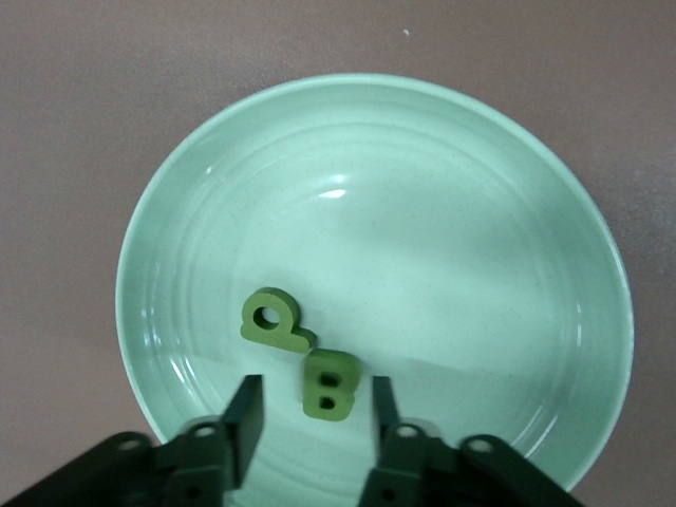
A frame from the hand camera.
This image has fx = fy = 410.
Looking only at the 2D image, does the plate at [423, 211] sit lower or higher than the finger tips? The plate at [423, 211] is higher in the 2D image.
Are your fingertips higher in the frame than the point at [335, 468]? Yes.
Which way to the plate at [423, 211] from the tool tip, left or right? Right, as far as I can tell.
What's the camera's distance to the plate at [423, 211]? About 6.3 inches from the camera.
